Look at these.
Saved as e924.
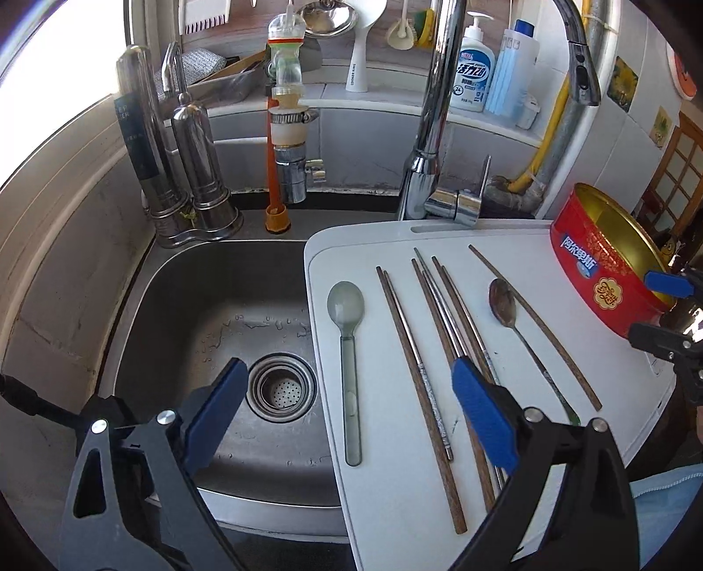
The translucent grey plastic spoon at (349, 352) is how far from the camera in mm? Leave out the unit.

212

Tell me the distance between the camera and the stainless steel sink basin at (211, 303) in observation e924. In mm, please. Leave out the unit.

408

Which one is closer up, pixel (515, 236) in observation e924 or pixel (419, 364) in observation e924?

pixel (419, 364) in observation e924

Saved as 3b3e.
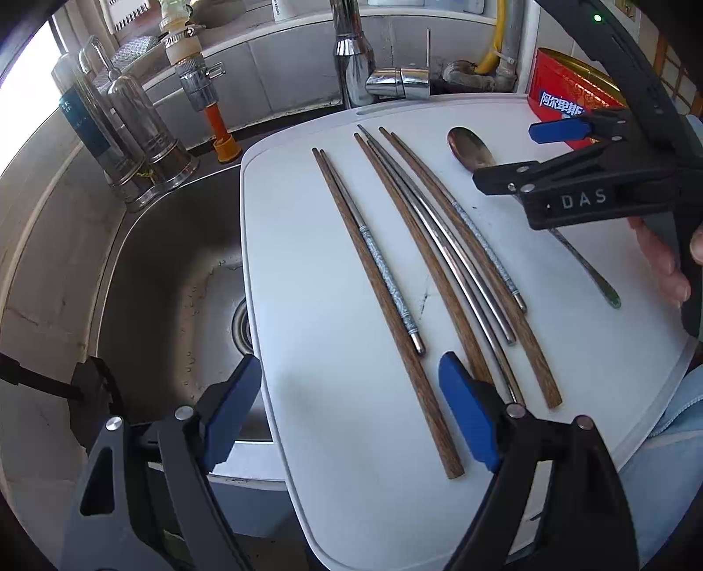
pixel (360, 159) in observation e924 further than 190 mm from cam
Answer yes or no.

yes

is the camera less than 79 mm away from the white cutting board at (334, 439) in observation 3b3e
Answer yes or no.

no

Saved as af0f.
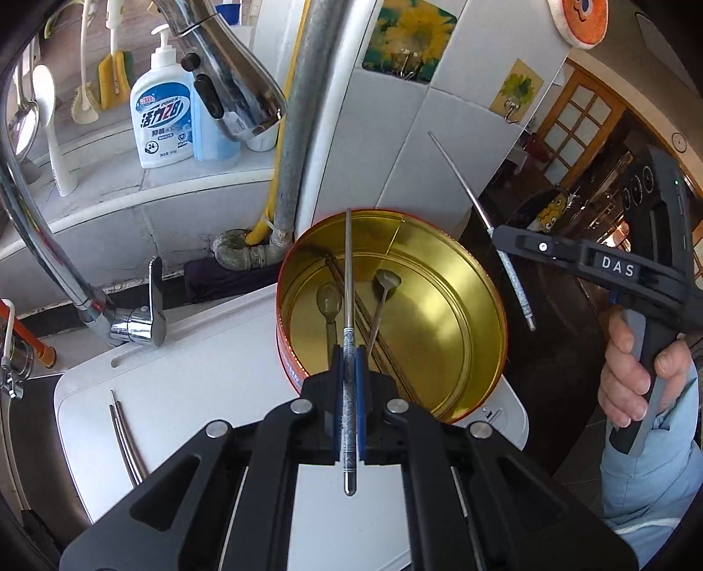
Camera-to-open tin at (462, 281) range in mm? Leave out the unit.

368

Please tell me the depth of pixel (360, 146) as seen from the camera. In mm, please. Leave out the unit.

249

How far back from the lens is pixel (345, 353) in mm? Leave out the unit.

119

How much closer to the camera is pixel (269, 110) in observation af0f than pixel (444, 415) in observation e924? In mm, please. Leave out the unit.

50

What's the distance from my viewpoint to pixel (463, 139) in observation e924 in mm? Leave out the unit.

352

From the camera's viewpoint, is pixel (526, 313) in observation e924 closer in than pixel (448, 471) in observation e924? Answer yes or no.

no

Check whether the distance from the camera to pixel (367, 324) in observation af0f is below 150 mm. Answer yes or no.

no

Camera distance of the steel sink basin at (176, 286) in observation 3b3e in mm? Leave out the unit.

381

